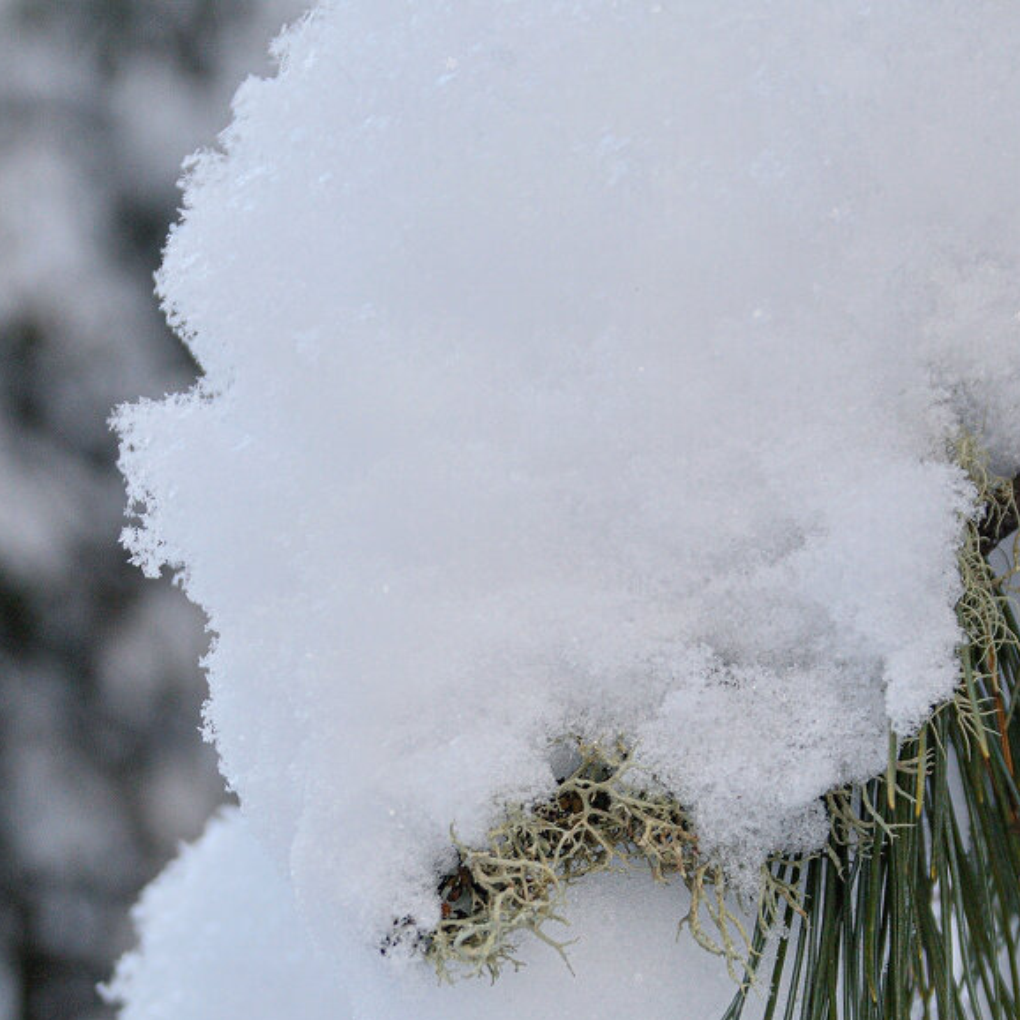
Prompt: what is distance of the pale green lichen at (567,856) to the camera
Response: Around 0.256 m

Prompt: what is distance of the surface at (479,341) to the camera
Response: Around 0.261 m

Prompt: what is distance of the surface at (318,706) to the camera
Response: Around 0.254 m

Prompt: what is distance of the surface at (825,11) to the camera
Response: Around 0.269 m

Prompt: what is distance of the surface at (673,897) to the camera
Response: Around 0.273 m

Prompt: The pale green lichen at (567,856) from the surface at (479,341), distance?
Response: Around 0.088 m

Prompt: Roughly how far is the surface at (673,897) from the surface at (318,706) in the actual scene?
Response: Around 0.070 m

